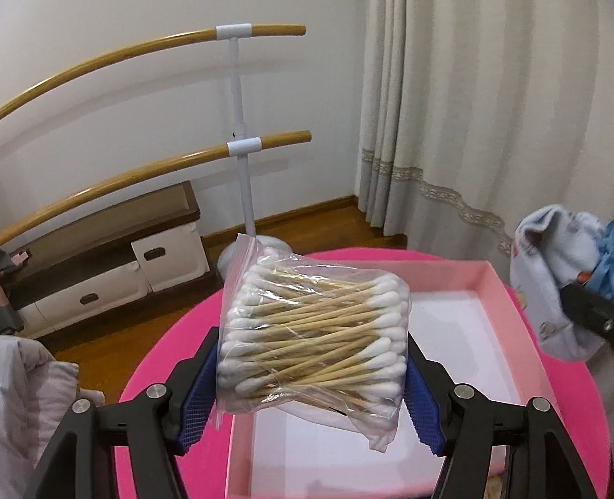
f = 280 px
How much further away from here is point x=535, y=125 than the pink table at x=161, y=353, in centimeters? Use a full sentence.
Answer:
The distance from the camera to point x=535, y=125 minus the distance to the pink table at x=161, y=353 comes out to 42.3 centimetres.
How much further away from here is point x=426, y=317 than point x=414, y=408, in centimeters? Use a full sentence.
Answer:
The distance from the camera to point x=426, y=317 minus the distance to point x=414, y=408 comes out to 22.2 centimetres.
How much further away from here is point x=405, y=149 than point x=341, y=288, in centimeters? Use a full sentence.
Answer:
The distance from the camera to point x=405, y=149 minus the distance to point x=341, y=288 comes out to 114.3 centimetres.
